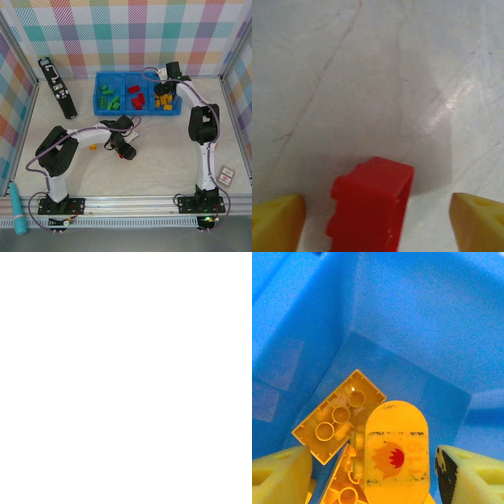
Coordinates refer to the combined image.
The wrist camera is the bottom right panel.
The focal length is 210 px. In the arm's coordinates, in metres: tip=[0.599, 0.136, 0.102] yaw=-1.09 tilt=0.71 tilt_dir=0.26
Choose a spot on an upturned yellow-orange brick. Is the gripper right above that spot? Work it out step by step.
Upturned yellow-orange brick: pixel (338, 415)
Where the gripper would land: (366, 451)
Gap right in the image ≈ -0.015 m
Gap up in the image ≈ 0.021 m
Image right, in the arm's axes = (cos(yaw), sin(yaw)) = (cos(-1.09), sin(-1.09)) = (0.462, -0.887)
Image up, in the arm's axes = (-sin(yaw), cos(yaw)) = (0.887, 0.462)
Move = gap right × image right + gap up × image up = -0.015 × (0.462, -0.887) + 0.021 × (0.887, 0.462) = (0.012, 0.023) m
Target = tip + move = (0.599, 0.136) + (0.012, 0.023) = (0.611, 0.159) m
Distance to move = √(0.012² + 0.023²) = 0.026 m
Lined up (within 0.02 m)? 0.026 ≥ 0.02, so no
